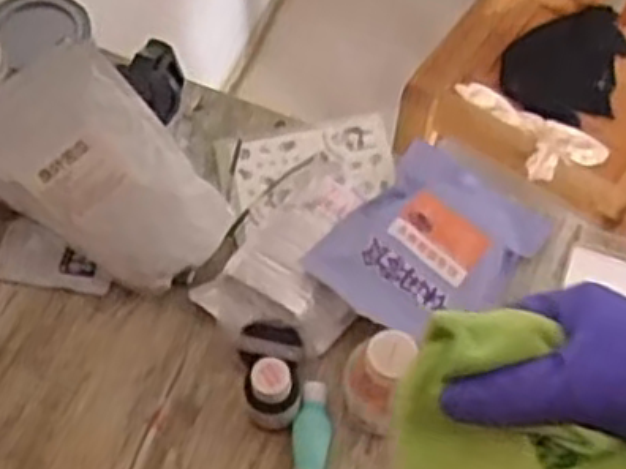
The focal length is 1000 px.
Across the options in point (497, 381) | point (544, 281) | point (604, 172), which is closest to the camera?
point (497, 381)

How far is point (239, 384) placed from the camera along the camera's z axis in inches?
33.43

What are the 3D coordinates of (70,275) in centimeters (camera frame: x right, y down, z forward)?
(-22.2, 3.7, 92.1)

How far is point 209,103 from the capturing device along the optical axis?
3.290 feet

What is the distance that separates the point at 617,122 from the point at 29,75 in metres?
0.82

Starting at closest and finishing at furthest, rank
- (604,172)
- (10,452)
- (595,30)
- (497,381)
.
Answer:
(497,381)
(10,452)
(604,172)
(595,30)

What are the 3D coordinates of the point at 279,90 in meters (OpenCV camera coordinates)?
(-0.064, -0.271, 1.877)

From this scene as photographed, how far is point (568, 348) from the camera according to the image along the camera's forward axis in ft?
1.44

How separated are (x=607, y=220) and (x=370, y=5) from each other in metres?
0.87

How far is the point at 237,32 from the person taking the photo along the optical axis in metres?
1.80

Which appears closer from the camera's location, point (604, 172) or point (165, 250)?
point (165, 250)

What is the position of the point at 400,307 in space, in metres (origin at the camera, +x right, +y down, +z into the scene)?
(0.075, 0.062, 0.852)

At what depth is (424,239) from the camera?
0.89 metres

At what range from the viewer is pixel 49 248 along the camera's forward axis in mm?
957

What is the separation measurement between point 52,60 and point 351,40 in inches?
48.14

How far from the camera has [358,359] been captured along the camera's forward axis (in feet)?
2.60

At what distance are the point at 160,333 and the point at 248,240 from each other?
115 millimetres

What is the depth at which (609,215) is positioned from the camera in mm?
1264

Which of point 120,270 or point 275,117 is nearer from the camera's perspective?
point 120,270

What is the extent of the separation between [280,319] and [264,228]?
0.308ft

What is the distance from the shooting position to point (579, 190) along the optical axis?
4.152 ft

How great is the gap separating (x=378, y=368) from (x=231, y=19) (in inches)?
44.82

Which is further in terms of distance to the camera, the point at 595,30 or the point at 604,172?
the point at 595,30
